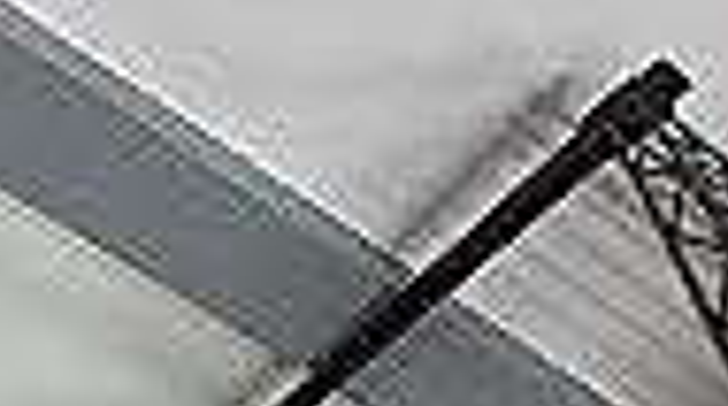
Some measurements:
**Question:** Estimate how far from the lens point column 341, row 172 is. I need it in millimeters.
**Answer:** 556 millimeters

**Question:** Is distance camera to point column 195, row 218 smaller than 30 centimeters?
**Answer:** nope

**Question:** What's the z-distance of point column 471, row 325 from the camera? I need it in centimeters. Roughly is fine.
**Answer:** 61 centimeters

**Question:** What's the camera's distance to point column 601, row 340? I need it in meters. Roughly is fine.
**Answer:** 0.66 meters

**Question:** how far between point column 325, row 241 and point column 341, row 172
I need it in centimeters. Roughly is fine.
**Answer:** 6 centimeters

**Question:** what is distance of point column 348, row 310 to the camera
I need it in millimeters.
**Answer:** 588 millimeters

